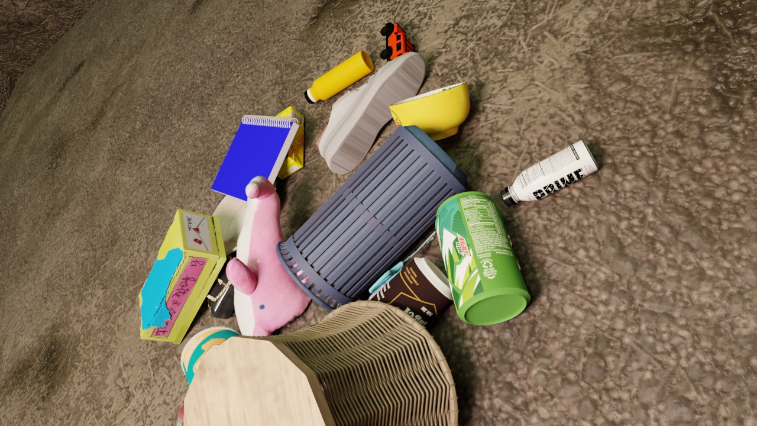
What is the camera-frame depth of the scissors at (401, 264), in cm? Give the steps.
Edges: (369, 293), (436, 231)
Physical span across the view ≈ 11.8 cm
Span in the image = √((436 − 369)² + (293 − 231)²) = 91 px
Focal length ≈ 540 px
Depth = focal length × physical span ÷ span in the image = 540 × 11.8 ÷ 91 = 70.0 cm
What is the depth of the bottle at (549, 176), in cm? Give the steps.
Edges: (502, 199), (591, 153)
Physical span across the view ≈ 12.2 cm
Span in the image = √((591 − 502)² + (199 − 153)²) = 100 px
Depth = focal length × physical span ÷ span in the image = 540 × 12.2 ÷ 100 = 65.9 cm
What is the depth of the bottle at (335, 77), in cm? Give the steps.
Edges: (305, 98), (370, 58)
Physical span across the view ≈ 14.5 cm
Span in the image = √((370 − 305)² + (98 − 58)²) = 76 px
Depth = focal length × physical span ÷ span in the image = 540 × 14.5 ÷ 76 = 103.0 cm
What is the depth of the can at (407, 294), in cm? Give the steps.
Edges: (382, 302), (429, 259)
Physical span across the view ≈ 8.0 cm
Span in the image = √((429 − 382)² + (302 − 259)²) = 64 px
Depth = focal length × physical span ÷ span in the image = 540 × 8.0 ÷ 64 = 67.5 cm
